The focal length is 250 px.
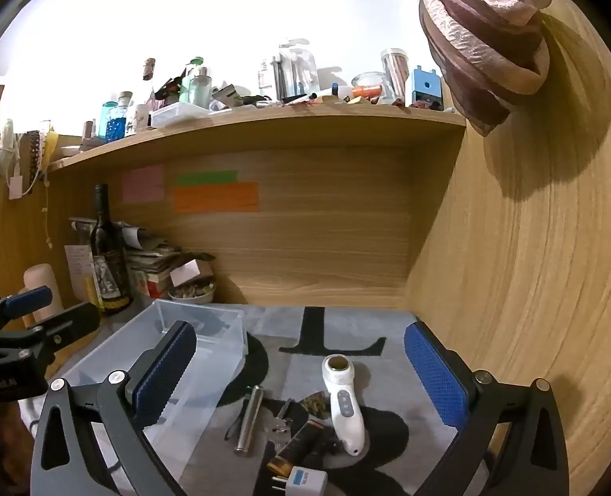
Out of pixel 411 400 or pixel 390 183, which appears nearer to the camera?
pixel 411 400

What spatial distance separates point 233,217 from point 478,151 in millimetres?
463

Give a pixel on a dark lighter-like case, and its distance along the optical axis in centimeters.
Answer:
(298, 447), 18.2 centimeters

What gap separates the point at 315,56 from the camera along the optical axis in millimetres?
430

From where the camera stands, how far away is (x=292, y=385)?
293 mm

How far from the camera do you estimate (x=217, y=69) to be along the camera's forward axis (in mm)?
444

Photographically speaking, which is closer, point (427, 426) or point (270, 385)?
point (427, 426)

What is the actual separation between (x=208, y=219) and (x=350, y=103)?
15.34 inches

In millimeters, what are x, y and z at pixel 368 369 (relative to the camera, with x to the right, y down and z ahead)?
(92, 175, 319)

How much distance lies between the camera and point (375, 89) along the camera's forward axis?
269 mm

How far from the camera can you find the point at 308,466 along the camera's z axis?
0.540 feet

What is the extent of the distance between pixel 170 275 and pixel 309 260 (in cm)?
30.1

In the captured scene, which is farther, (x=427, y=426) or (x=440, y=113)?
(x=440, y=113)

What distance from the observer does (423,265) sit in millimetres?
410

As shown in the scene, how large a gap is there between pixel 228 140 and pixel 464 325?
17.01 inches

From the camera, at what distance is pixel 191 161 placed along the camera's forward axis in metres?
0.49

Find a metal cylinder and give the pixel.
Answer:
[249, 419]

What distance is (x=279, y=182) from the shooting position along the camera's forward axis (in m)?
0.49

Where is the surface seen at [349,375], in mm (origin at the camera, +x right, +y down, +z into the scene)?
(55, 157, 274)

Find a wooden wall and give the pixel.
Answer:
[526,291]

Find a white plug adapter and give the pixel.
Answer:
(306,485)
